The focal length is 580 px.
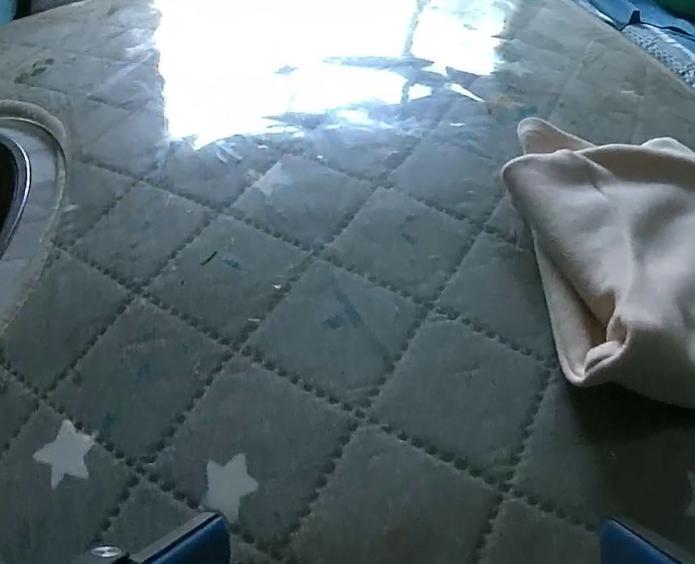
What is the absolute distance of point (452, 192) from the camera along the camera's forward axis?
26.6cm

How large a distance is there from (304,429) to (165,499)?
5.0 centimetres

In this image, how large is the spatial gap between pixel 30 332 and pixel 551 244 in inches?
8.35

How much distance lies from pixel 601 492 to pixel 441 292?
9.7cm

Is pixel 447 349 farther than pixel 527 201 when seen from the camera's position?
No

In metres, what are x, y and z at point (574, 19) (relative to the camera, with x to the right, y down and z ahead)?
(0.207, -0.262, 0.485)

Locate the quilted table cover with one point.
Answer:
[274, 329]

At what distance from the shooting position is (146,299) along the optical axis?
0.22 metres

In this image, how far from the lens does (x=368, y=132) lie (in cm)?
29.7

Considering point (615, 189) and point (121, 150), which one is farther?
point (121, 150)

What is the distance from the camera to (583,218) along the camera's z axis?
224 millimetres

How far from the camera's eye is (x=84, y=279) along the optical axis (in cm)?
22.4

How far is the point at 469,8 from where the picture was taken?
46.4 centimetres

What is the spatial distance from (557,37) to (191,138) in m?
0.33

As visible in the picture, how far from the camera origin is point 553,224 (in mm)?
225

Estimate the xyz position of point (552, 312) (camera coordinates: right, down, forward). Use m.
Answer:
(0.078, 0.011, 0.211)

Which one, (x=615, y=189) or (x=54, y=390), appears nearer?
(x=54, y=390)

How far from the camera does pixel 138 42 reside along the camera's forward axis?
392 mm
